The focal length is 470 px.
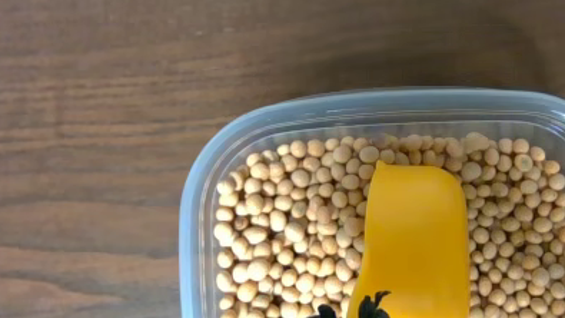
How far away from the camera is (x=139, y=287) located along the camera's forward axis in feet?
0.77

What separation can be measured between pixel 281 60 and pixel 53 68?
0.12 m

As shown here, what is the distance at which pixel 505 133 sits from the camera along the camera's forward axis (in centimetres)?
17.3

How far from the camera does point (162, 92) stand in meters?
0.25

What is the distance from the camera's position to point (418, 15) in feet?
0.79

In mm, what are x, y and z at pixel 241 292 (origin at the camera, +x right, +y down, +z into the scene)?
(-15, 48, 168)

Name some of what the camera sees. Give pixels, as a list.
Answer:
- yellow scoop (418, 254)

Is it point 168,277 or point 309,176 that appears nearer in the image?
point 309,176

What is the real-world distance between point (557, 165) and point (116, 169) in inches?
8.03

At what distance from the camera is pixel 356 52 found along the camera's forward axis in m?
0.24

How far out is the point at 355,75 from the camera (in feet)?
0.79

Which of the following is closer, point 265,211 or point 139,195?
point 265,211

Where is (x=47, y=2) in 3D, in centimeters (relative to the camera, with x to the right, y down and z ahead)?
(-12.1, -8.1, 26.2)

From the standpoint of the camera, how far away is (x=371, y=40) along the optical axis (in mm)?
242

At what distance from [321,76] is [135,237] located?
12.3 centimetres

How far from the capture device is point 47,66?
0.26m

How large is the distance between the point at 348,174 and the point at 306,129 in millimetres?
24

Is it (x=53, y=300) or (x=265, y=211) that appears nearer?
(x=265, y=211)
